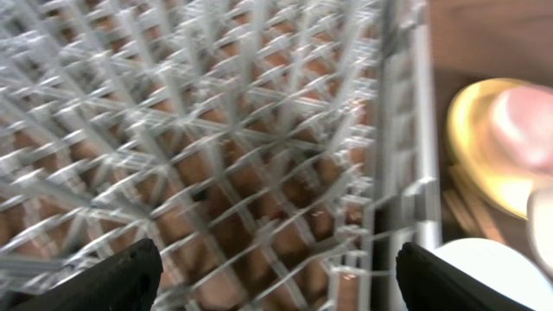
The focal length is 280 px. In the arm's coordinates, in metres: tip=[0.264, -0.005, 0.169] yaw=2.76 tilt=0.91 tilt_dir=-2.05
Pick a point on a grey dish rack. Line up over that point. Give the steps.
Grey dish rack: at (144, 112)
Going straight down, the gripper lands at: (252, 276)
Offset right in the image ≈ -0.124 m
Offset up in the image ≈ 0.160 m
Image right, in the arm's axes = (cos(yaw), sin(yaw)) = (cos(2.76), sin(2.76)) = (-0.928, 0.372)
Image up, in the arm's axes = (-sin(yaw), cos(yaw)) = (-0.372, -0.928)
Move = offset right * image right + offset up * image up = -0.124 * (-0.928, 0.372) + 0.160 * (-0.372, -0.928) = (0.056, -0.195) m
New position = tip + move = (0.264, -0.005) + (0.056, -0.195) = (0.320, -0.200) m
Distance to move = sqrt(0.056^2 + (-0.195)^2) = 0.203 m
Lined up to begin with (within 0.02 m)? 0.203 >= 0.02, so no
